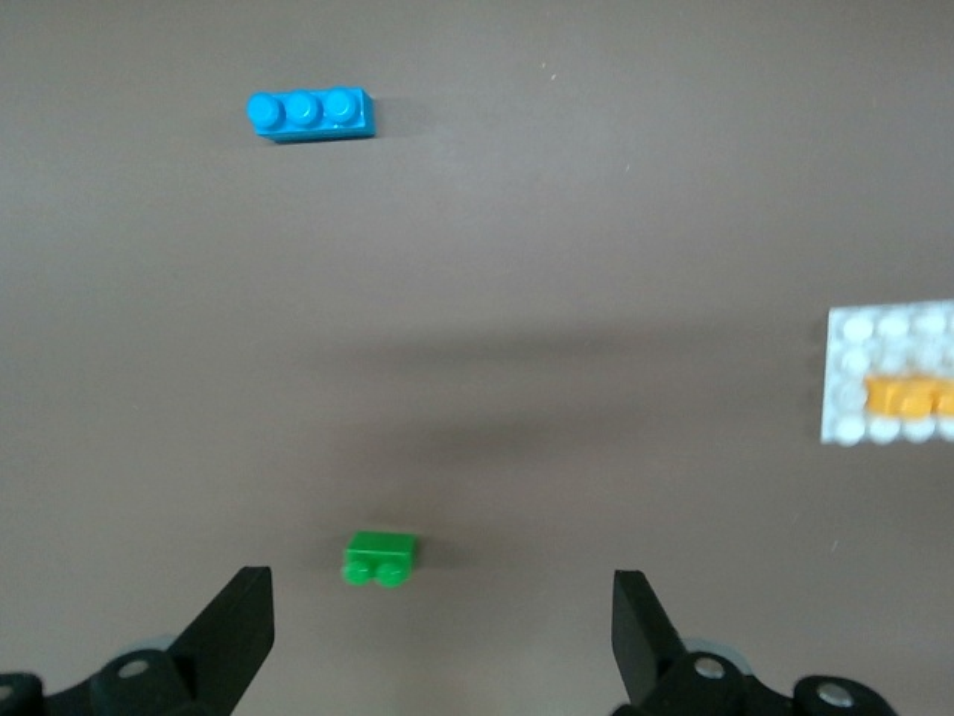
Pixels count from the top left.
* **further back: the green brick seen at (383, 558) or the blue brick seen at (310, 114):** green brick
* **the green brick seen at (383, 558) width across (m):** 0.070
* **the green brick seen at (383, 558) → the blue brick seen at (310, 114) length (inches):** 16.1
